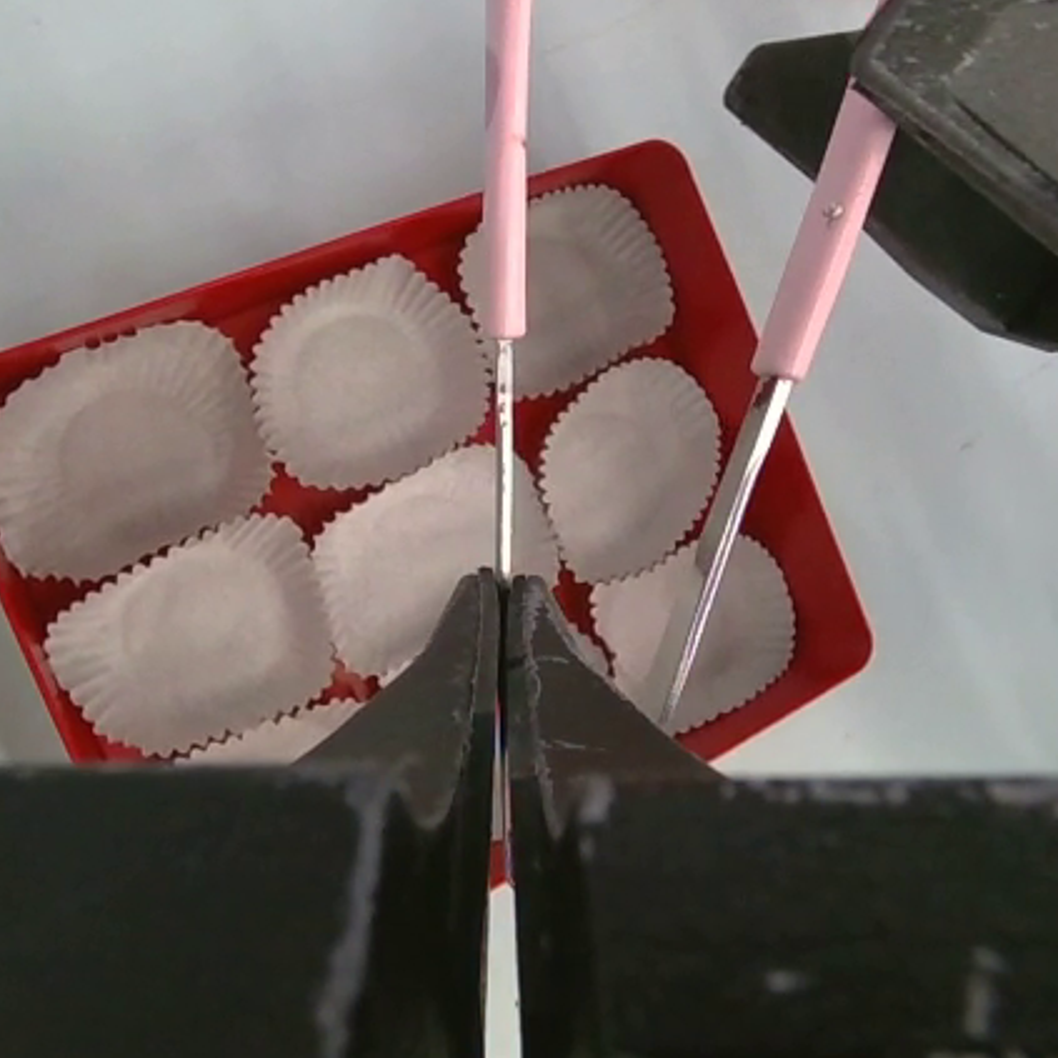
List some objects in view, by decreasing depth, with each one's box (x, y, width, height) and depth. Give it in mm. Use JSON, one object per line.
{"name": "white paper liner", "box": [593, 535, 202, 198], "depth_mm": 374}
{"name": "white paper liner", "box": [460, 185, 215, 213], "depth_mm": 366}
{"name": "white paper liner", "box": [540, 358, 180, 225], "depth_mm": 361}
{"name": "white paper liner", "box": [315, 445, 243, 233], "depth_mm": 332}
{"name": "white paper liner", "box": [253, 258, 235, 230], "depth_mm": 332}
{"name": "white paper liner", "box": [45, 515, 288, 240], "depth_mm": 308}

